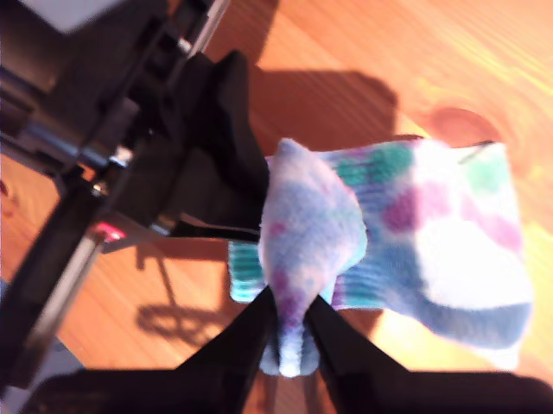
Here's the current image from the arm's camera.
Operator: distance camera pixel (339, 354)
Robot: 83 mm
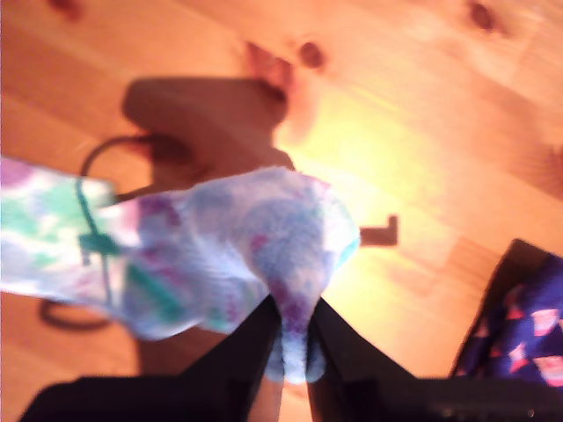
Operator: distance camera pixel (442, 303)
Robot: 254 mm
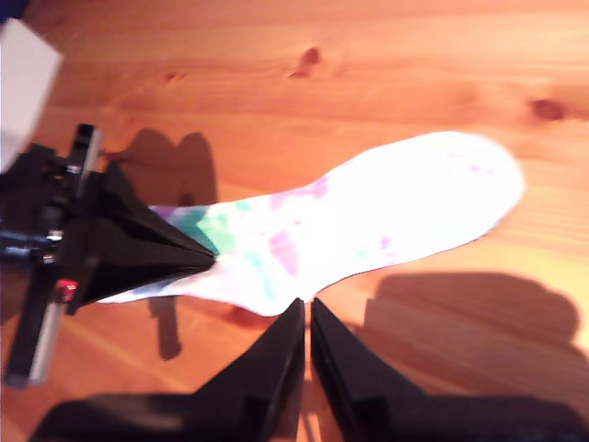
Operator: distance camera pixel (415, 110)
Robot: 265 mm
